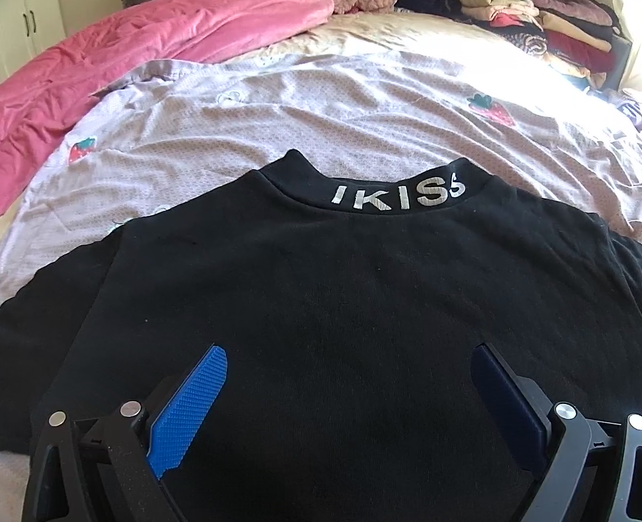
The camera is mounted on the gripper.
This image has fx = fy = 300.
Tell me the distance from the camera to the point at 150,206. A rough figure will do.
It's roughly 21 centimetres from the lens.
Where along the depth axis is the point at 356,506, counting from the camera? A rough figure will do.
The point at 356,506 sits about 9 centimetres away.
Please identify which of the point at 335,123 and the point at 375,313 is nearest the camera.
The point at 375,313.
Which is the closer of the two, the point at 480,337 or the point at 511,182?
The closer one is the point at 480,337.
how far away is the point at 367,88 from the point at 335,123
A rough figure will do.
Best guess: 8 centimetres.
What's the camera's distance to the point at 367,88? A rough figure will do.
It's 29 centimetres away.
